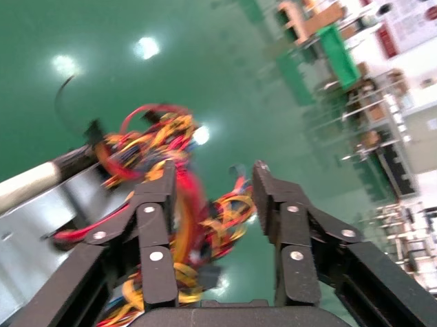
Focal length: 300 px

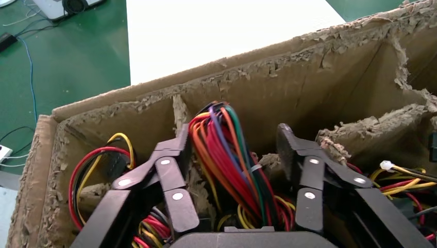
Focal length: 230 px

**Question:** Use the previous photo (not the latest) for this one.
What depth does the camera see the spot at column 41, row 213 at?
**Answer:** 7.4 in

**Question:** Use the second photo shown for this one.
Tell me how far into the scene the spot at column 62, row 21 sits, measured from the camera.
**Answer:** 67.8 in

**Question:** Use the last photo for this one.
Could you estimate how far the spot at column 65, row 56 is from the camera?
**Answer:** 59.1 in

